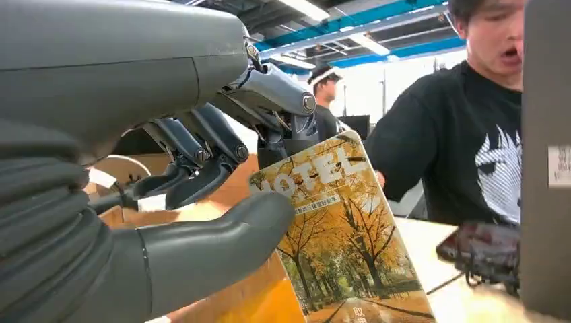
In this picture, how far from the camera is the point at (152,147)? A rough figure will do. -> 94 centimetres
